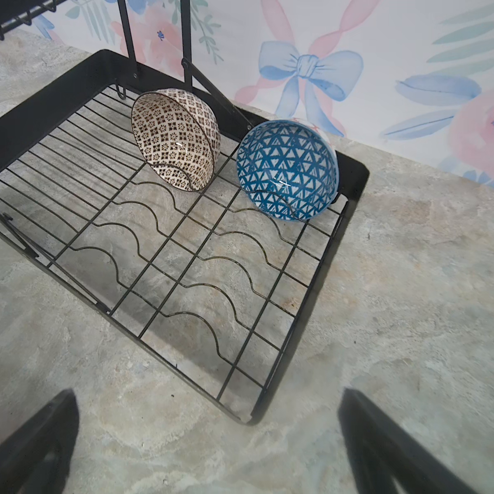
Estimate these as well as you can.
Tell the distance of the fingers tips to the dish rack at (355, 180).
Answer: 0.313 m, roughly.
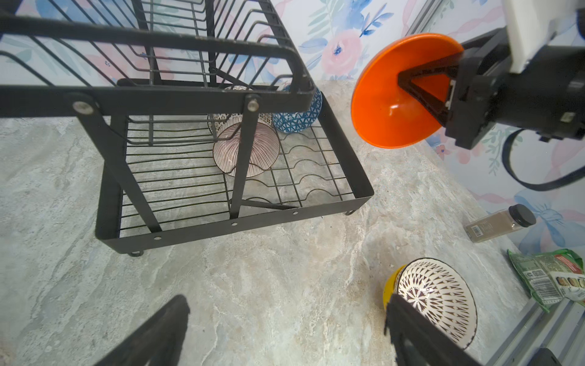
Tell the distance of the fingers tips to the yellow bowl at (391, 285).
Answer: 0.288 m, roughly.
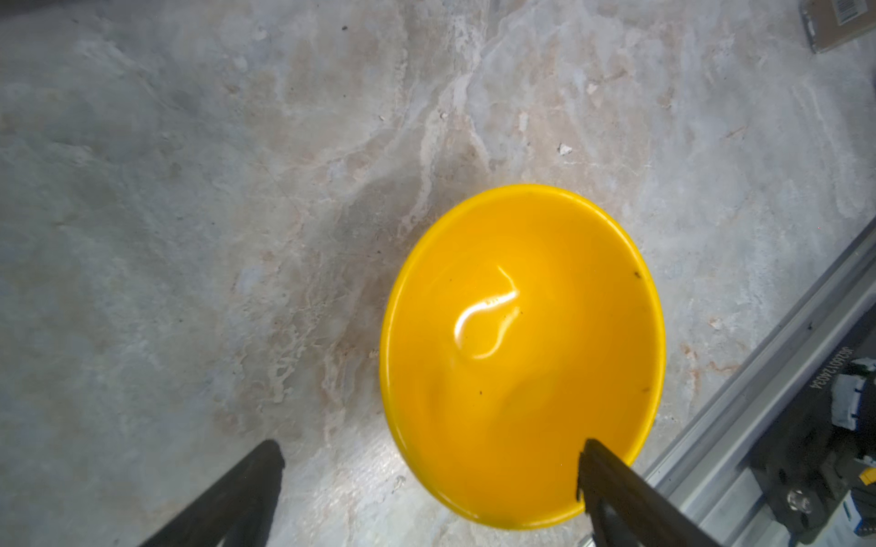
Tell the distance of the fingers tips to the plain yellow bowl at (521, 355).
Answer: 0.070 m, roughly.
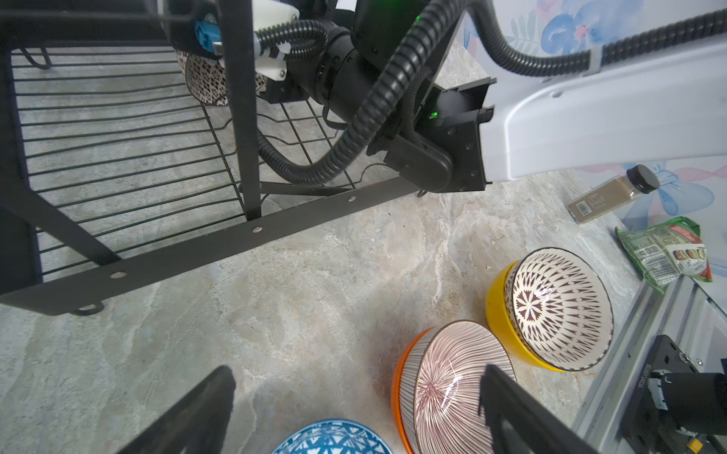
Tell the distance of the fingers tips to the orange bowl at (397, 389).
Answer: 0.132 m, roughly.
